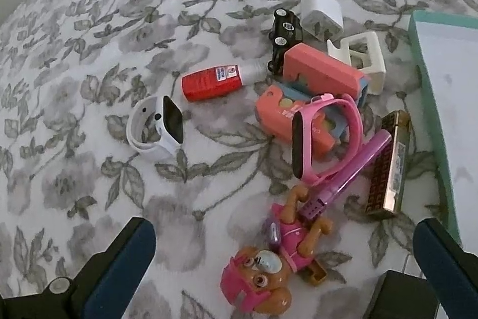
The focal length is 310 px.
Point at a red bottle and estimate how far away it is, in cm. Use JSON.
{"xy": [212, 82], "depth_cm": 25.3}
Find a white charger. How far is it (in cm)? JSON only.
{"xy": [321, 13], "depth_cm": 26.3}
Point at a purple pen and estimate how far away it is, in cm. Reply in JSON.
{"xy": [349, 172], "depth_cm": 18.9}
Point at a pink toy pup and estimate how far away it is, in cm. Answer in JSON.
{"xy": [272, 264], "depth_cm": 15.9}
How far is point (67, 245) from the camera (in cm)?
20.0
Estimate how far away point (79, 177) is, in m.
0.234
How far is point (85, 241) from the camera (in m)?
0.201
